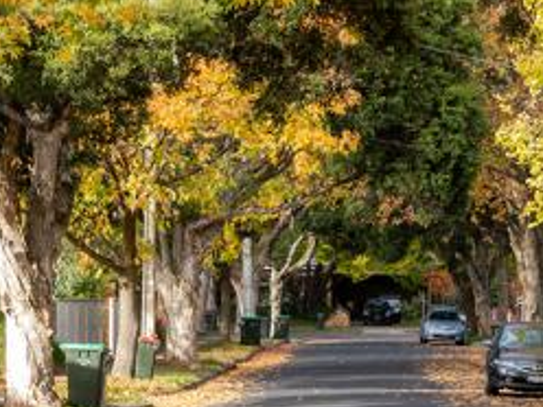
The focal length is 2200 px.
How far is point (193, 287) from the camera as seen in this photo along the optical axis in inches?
2327

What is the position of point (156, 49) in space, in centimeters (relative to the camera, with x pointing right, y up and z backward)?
(-170, 229, -3272)

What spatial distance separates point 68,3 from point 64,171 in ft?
23.2

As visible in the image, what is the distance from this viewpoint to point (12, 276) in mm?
32686

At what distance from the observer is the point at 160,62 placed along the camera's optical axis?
3274 cm

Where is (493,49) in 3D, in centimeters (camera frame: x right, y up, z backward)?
(565, 393, -5580)

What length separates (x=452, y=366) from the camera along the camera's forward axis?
5982 cm

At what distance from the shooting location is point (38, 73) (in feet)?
104

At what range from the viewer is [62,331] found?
5430cm

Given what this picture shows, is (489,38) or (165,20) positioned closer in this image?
(165,20)

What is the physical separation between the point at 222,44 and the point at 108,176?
43.4 ft

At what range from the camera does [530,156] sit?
53231 mm

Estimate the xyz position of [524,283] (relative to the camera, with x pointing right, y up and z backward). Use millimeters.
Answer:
(7863, -2487, -68198)

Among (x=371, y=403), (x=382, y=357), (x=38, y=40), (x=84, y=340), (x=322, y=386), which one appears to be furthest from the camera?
(x=382, y=357)

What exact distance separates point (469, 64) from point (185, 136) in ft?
31.1

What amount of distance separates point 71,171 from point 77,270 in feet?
107

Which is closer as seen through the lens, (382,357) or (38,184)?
(38,184)

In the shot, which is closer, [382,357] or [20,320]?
[20,320]

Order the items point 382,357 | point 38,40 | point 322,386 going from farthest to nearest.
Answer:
point 382,357 → point 322,386 → point 38,40

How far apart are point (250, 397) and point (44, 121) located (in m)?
10.9

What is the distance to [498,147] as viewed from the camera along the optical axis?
64.0m

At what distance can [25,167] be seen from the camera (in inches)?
1423

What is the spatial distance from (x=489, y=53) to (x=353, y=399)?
58.6 feet
